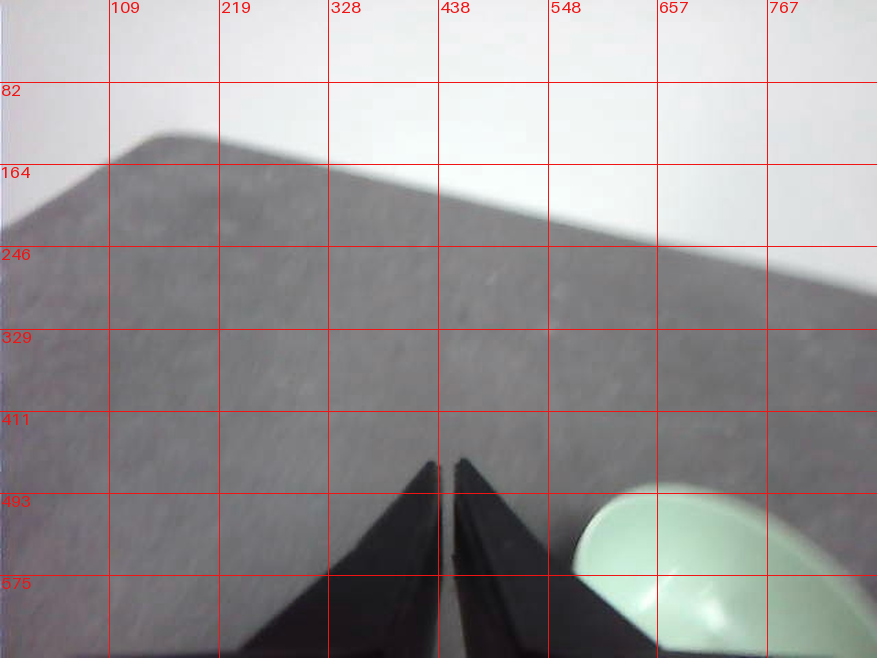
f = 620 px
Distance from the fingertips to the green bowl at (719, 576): 9 in.
